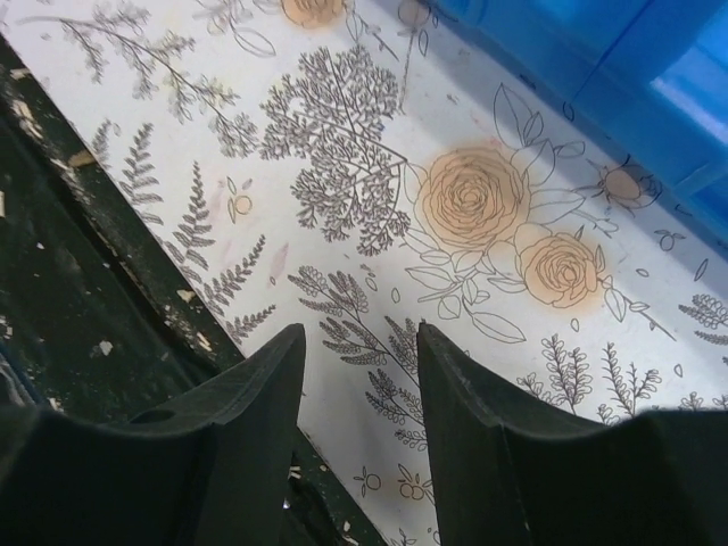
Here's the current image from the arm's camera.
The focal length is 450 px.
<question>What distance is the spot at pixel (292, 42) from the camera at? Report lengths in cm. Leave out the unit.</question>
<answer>18.1</answer>
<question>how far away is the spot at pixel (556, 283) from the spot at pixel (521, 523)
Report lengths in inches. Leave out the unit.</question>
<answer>4.6</answer>
